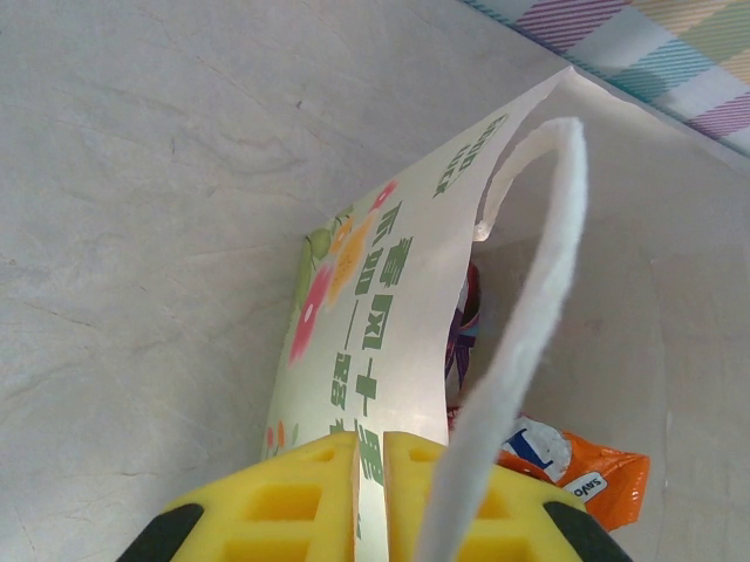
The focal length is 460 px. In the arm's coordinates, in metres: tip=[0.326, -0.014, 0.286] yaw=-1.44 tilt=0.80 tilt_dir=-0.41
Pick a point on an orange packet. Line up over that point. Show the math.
Orange packet: pixel (592, 475)
Going straight down, the gripper lands at: (195, 403)
Error right in the picture ≈ 0.123 m
Error up in the picture ≈ -0.024 m
Picture right, in the arm's axes = (cos(yaw), sin(yaw)) = (cos(-1.44), sin(-1.44)) = (0.130, -0.991)
Picture up, in the arm's axes = (-sin(yaw), cos(yaw)) = (0.991, 0.130)
Move = error right × picture right + error up × picture up = 0.123 × (0.130, -0.991) + (-0.024) × (0.991, 0.130) = (-0.008, -0.125) m
New position = tip + move = (0.326, -0.014) + (-0.008, -0.125) = (0.318, -0.139) m
Length of the move = √((-0.008)² + (-0.125)²) = 0.125 m
Lined up already (within 0.02 m)? 0.125 ≥ 0.02, so no
